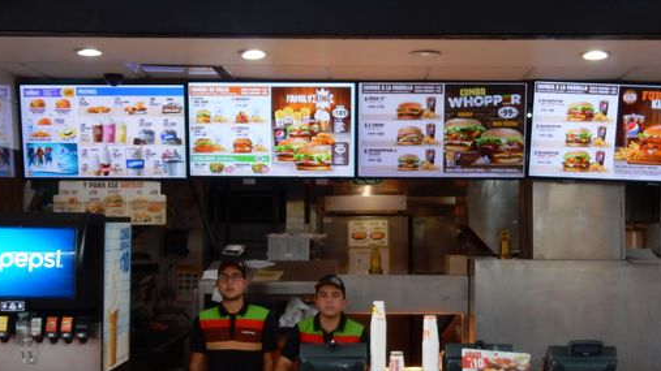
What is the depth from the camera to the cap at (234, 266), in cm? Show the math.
Edges: (217, 268), (247, 269)
True span parallel to the image plane ~ 18.1 cm
Span in pixels = sqrt((247 - 217)**2 + (269 - 268)**2) = 30 px
Focal length ~ 900 px
Distance from the camera = focal length * true span / span in pixels = 900 * 18.1 / 30 = 543.0 cm
